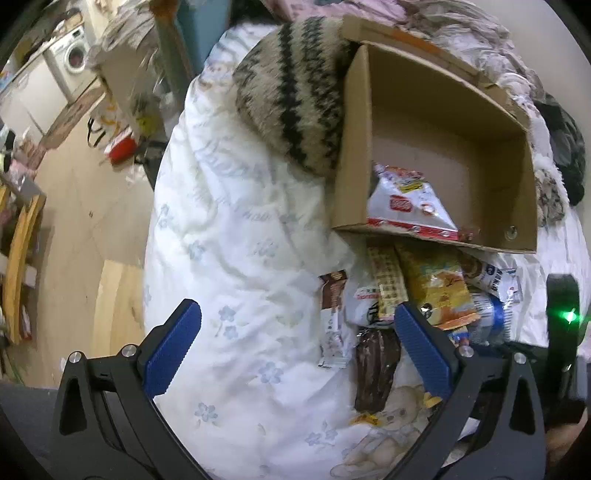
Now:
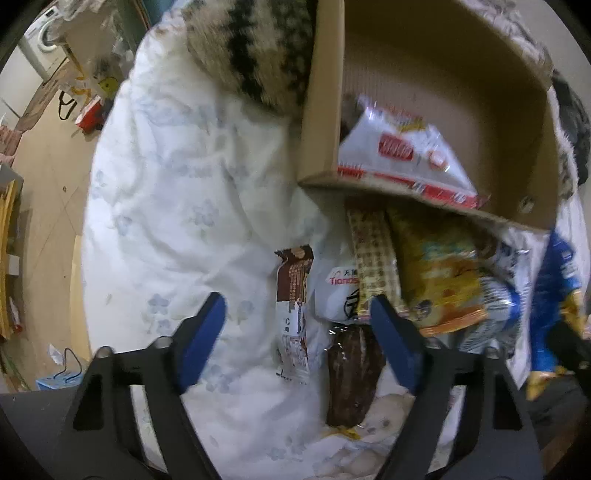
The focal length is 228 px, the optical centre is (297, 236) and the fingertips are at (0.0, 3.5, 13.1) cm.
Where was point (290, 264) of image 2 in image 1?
[331, 284]
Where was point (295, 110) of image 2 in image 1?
[329, 173]
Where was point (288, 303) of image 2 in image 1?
[331, 309]
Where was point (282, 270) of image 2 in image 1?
[325, 287]
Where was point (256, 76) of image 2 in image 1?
[301, 146]
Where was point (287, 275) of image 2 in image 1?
[330, 290]
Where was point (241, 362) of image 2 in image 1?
[291, 358]
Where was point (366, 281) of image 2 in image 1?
[384, 294]
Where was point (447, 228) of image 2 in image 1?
[438, 254]
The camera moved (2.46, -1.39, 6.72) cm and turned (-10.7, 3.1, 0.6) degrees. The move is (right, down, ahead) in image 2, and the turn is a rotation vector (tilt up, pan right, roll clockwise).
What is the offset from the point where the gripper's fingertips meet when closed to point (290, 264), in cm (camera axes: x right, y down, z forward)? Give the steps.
Same point in image 1: (331, 284)
Lens distortion: small
Without the rotation = (331, 284) rotated by (10.7, -3.1, -0.6) degrees = (318, 240)
Disparity in x = 318 - 290 = 28 px
Pixels from centre = 318 - 297 = 21 px
Depth = (focal length * move right - pixels from centre * move ahead) / disparity = (228 * 2.46 - 21 * 6.72) / 28 = (560.88 - 141.12) / 28 = 419.76 / 28 = 15.0 cm
Right of the camera = (x - centre x) * depth / focal length = (290 - 297) * 15.0 / 228 = -0.5 cm
Down from the camera = (y - centre y) * depth / focal length = (264 - 236) * 15.0 / 228 = 1.8 cm
From the fingertips = (right, down, depth) - fingertips = (-0.5, 1.8, 15.0) - (0.0, 3.5, 13.1) = (-0.5, -1.7, 1.9) cm
Is that point where the fingertips would close? no
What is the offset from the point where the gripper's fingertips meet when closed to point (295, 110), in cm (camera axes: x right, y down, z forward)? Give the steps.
Same point in image 1: (329, 173)
Lens distortion: too large to triangulate
Depth ~ 17.3 cm
Right of the camera ~ -0.1 cm
Down from the camera ~ -10.7 cm
From the fingertips = (right, down, depth) - fingertips = (-0.1, -10.7, 17.3) - (0.0, 3.5, 13.1) = (-0.1, -14.2, 4.2) cm
Is that point where the fingertips would close? no
